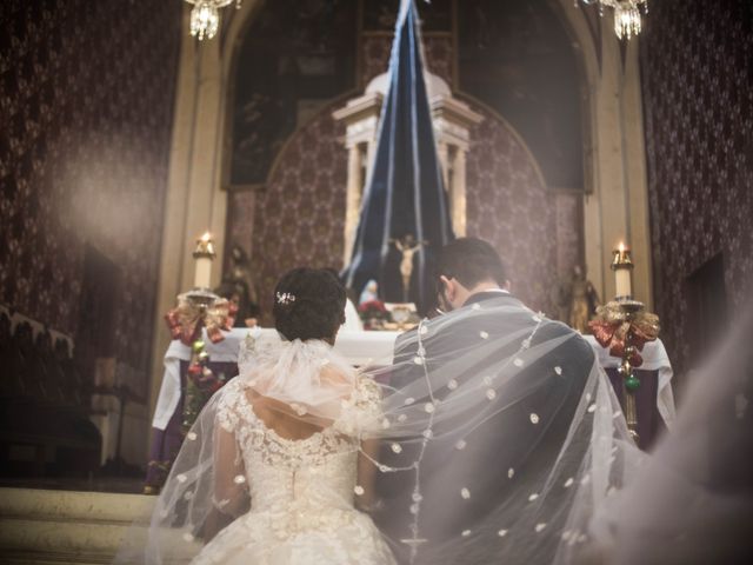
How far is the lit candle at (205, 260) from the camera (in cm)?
396.1
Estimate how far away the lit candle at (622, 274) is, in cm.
377.0
